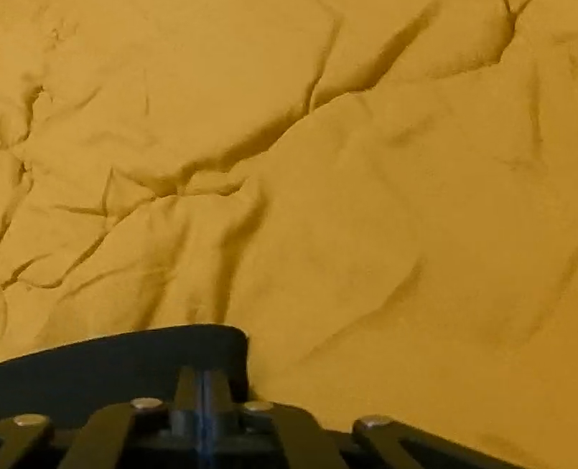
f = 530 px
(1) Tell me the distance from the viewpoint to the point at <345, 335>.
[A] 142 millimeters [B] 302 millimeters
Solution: A
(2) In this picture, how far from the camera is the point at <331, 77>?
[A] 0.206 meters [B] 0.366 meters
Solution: A
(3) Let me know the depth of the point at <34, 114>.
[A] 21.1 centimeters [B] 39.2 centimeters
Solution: B
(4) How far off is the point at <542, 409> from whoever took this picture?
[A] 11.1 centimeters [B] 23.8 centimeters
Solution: A
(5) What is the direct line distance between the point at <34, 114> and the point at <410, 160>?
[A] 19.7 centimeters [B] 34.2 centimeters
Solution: B
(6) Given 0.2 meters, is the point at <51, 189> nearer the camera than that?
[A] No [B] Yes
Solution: A
